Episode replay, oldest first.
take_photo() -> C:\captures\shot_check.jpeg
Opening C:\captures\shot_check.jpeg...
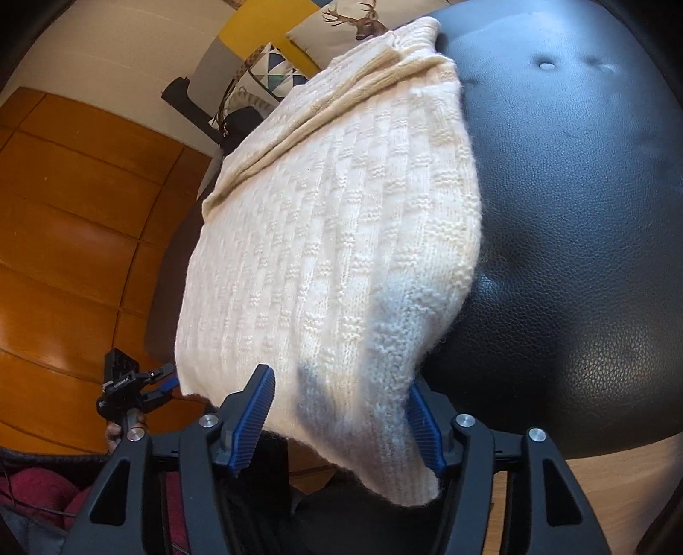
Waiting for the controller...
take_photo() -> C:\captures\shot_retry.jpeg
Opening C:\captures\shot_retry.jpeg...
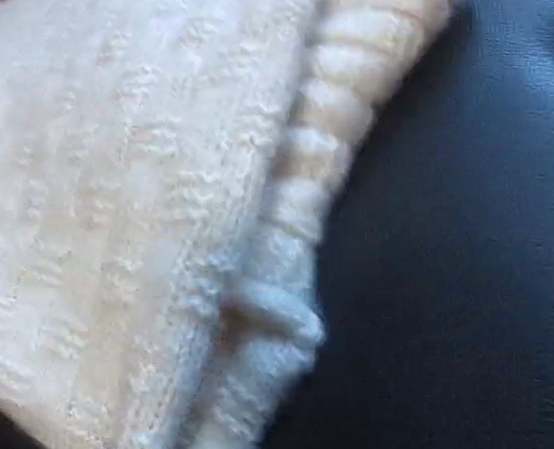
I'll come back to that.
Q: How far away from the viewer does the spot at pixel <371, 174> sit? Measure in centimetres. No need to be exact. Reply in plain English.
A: The z-distance from the camera to the spot at pixel <371, 174> is 15 cm.
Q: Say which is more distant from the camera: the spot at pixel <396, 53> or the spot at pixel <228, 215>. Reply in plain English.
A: Comparing the spot at pixel <228, 215> and the spot at pixel <396, 53>, the more distant object is the spot at pixel <396, 53>.
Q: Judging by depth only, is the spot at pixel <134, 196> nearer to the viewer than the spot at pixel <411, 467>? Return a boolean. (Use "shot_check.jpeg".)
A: false
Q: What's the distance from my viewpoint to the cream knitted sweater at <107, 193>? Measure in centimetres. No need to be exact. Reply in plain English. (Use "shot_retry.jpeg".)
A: The depth of the cream knitted sweater at <107, 193> is 12 cm.
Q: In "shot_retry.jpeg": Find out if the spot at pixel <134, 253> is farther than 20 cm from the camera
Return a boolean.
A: false
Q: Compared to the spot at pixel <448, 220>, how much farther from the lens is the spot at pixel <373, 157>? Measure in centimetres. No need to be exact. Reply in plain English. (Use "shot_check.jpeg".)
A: The camera's distance to the spot at pixel <373, 157> is greater than its distance to the spot at pixel <448, 220> by 5 cm.
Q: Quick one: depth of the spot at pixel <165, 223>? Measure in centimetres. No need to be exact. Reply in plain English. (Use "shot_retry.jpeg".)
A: The picture puts the spot at pixel <165, 223> at a depth of 11 cm.
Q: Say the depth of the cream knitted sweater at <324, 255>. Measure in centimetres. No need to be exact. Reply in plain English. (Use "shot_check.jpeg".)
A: Measured from the camera, the cream knitted sweater at <324, 255> is 17 cm away.
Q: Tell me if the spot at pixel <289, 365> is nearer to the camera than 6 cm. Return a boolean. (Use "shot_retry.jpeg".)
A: false
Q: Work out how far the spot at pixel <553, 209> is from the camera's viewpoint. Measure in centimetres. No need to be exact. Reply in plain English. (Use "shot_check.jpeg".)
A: The picture puts the spot at pixel <553, 209> at a depth of 8 cm.
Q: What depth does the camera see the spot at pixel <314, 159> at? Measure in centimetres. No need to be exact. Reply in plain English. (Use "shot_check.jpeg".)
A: The camera is separated from the spot at pixel <314, 159> by 22 cm.
